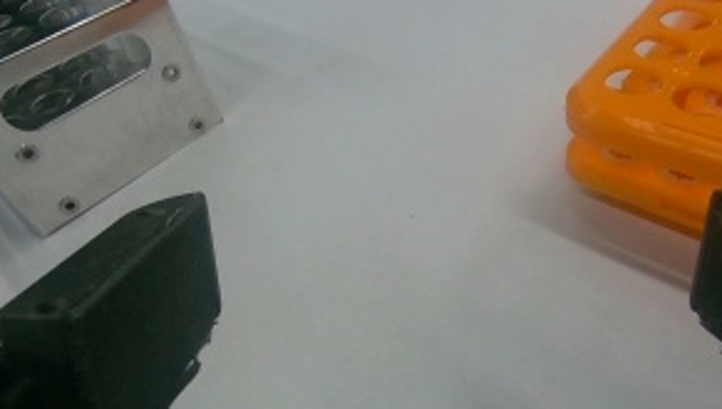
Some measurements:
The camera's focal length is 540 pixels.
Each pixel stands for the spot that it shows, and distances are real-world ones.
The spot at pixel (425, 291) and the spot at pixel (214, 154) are 14.1cm apart.
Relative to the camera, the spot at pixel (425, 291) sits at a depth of 19.0cm.
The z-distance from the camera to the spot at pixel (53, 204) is 25.5cm.
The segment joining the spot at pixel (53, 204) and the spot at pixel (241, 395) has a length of 14.0cm.
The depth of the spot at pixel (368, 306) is 19.1cm.
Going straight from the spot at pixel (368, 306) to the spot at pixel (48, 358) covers 13.6cm.
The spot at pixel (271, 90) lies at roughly 31.0cm from the camera.
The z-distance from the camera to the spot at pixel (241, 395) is 17.7cm.
